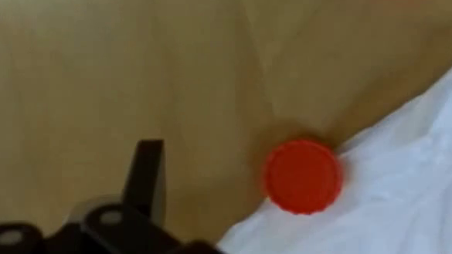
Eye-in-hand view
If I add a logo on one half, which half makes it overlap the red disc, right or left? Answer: Right
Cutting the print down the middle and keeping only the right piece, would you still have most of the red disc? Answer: Yes
